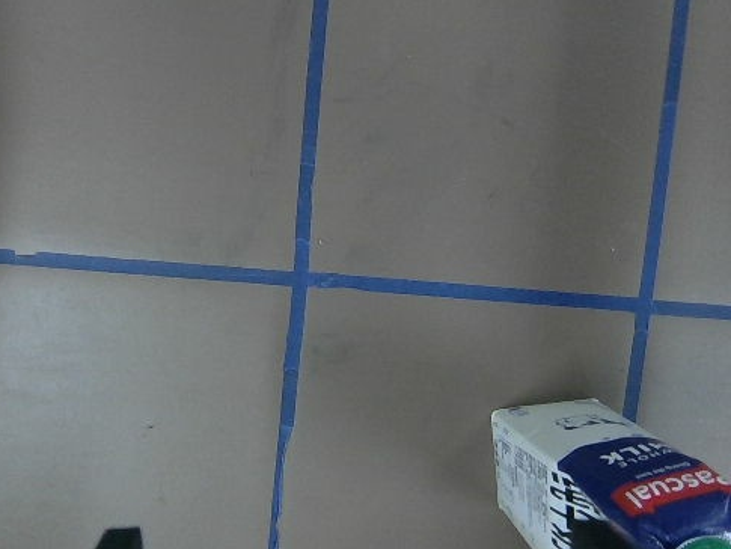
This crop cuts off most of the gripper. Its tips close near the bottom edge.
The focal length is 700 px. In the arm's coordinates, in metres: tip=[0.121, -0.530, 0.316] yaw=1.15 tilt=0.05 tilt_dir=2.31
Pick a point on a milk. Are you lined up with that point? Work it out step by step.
Milk: at (629, 506)
Going straight down, the gripper lands at: (310, 347)
Offset right in the image ≈ 0.142 m
Offset up in the image ≈ -0.053 m
Image right, in the arm's axes = (cos(yaw), sin(yaw)) = (cos(1.15), sin(1.15)) = (0.408, 0.913)
Image up, in the arm's axes = (-sin(yaw), cos(yaw)) = (-0.913, 0.408)
Move = offset right * image right + offset up * image up = 0.142 * (0.408, 0.913) + (-0.053) * (-0.913, 0.408) = (0.106, 0.108) m
New position = tip + move = (0.121, -0.530) + (0.106, 0.108) = (0.227, -0.422) m
Distance to move = sqrt(0.106^2 + 0.108^2) = 0.151 m
Lined up (within 0.02 m)? 0.151 >= 0.02, so no
